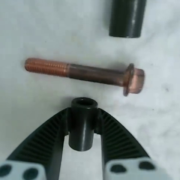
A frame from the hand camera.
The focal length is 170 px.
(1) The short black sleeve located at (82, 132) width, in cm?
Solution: 1.9 centimeters
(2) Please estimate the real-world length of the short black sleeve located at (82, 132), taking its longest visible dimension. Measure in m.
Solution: 0.042 meters
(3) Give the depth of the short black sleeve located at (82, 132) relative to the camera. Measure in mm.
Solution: 125 millimeters
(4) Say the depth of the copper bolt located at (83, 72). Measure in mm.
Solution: 124 millimeters
